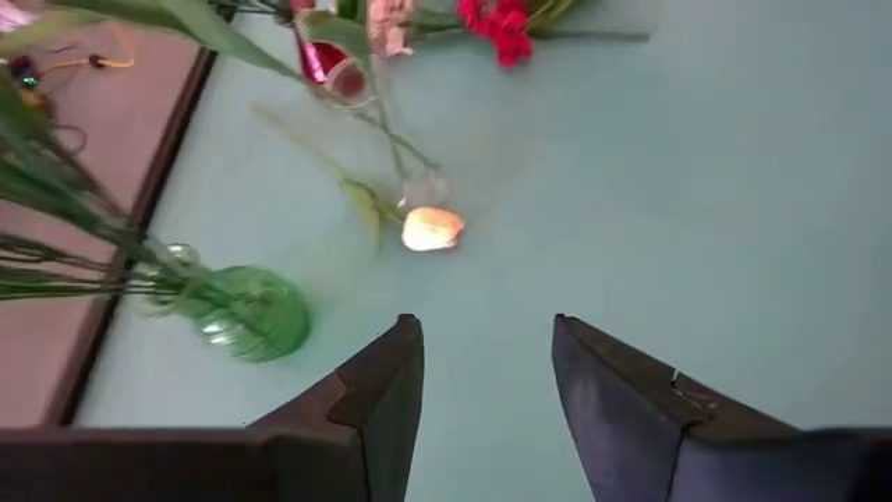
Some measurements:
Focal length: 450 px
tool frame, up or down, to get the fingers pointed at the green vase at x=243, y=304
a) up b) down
b
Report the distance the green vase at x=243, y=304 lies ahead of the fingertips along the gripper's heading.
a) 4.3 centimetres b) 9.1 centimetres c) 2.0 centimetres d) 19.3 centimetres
d
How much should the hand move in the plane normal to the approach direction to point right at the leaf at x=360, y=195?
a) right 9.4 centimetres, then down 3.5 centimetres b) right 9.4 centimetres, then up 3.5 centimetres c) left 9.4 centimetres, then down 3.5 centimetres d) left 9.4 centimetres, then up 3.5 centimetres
c
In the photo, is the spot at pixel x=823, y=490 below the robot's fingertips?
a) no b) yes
b
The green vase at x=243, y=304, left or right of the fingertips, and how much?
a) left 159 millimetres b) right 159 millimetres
a
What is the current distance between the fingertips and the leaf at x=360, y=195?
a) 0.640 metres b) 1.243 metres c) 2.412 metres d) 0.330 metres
d
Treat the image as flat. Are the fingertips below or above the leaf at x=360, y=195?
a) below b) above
a
